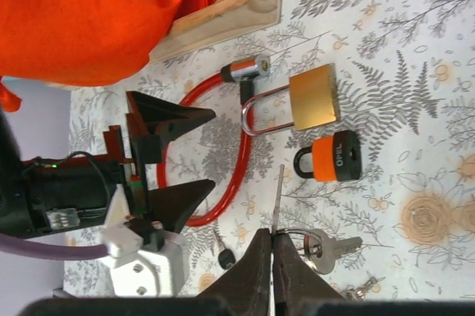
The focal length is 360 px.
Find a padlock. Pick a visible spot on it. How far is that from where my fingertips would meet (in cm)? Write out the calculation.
Where the fingertips would meet: pixel (273, 238), depth ≈ 14.9 cm
Padlock: pixel (334, 150), depth ≈ 32.5 cm
Ahead = object depth - fingertip depth = 32.5 - 14.9 = 17.6 cm
Right of the fingertips ≈ 5.4 cm
Down from the fingertips ≈ -5.9 cm
Straight-line distance = √(ahead² + right² + down²) = √(17.6² + 5.4² + (-5.9)²) = 19.3 cm
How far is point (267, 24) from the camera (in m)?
0.399
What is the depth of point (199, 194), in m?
0.364
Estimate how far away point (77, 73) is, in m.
0.409
